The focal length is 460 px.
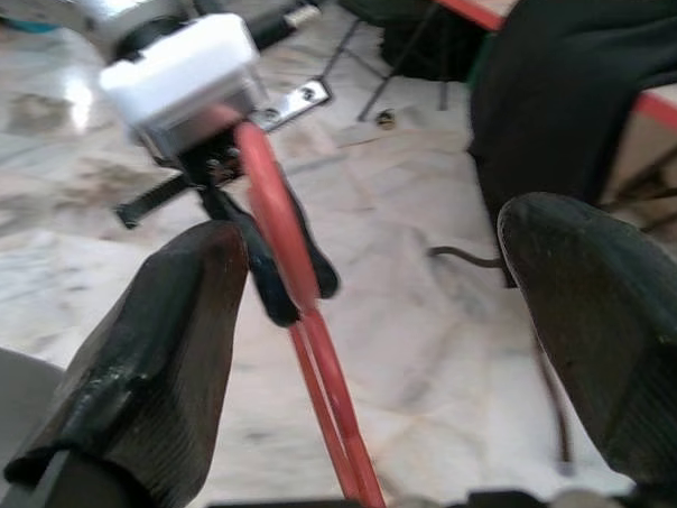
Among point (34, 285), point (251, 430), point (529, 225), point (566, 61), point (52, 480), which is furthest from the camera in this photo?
point (34, 285)

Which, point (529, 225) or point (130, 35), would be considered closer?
point (529, 225)

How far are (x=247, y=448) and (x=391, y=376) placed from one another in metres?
0.333

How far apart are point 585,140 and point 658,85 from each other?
0.076 m

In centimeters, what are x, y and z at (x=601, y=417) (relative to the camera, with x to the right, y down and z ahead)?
(4.2, 2.6, 7.2)

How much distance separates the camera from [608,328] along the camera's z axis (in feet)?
0.223

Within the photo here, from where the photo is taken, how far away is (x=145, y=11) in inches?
7.57

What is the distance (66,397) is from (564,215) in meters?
0.084

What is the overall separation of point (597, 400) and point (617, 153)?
50.4 cm

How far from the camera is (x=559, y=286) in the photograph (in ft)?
0.262

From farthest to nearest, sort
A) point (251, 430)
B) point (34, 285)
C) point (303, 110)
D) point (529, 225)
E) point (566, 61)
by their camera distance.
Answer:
point (34, 285) > point (251, 430) > point (566, 61) > point (303, 110) > point (529, 225)

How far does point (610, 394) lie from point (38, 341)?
3.706 feet

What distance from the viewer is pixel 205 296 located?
0.069 metres

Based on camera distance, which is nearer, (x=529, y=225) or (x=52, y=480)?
(x=52, y=480)

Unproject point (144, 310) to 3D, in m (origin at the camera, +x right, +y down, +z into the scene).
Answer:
(-0.027, 0.008, 0.063)

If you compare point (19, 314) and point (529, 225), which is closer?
point (529, 225)

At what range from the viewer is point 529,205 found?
0.090m

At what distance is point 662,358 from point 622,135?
50.2cm

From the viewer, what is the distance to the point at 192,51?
0.140m

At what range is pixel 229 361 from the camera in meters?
0.082

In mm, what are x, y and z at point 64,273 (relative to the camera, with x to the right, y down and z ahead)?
(-673, 47, 1091)

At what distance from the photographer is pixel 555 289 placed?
81 mm

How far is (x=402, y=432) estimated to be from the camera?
90.8 cm
